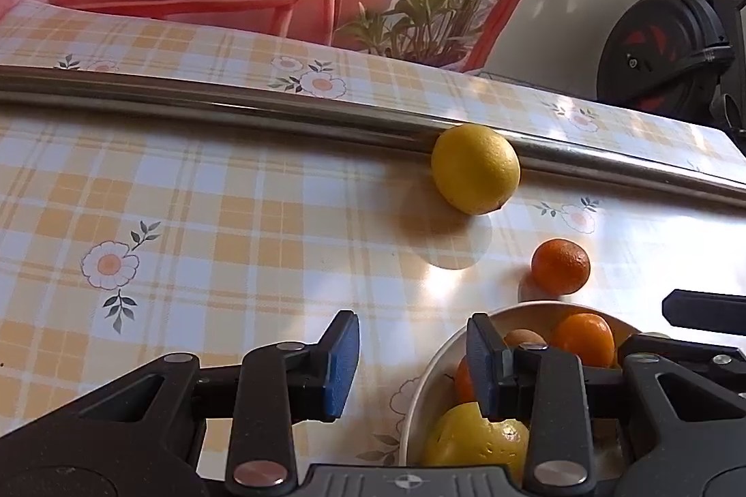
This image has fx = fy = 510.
Input: Which has the larger depth value, the exercise bike @ (x=675, y=54) or the long steel tube @ (x=4, y=84)? Answer in a sentence.
Output: Depth comparison of the exercise bike @ (x=675, y=54) and the long steel tube @ (x=4, y=84): the farther is the exercise bike.
Input: Do you know how wide the big yellow lemon @ (x=474, y=164) is? Answer in a sentence.
Output: The physical width of the big yellow lemon @ (x=474, y=164) comes out to 5.9 cm.
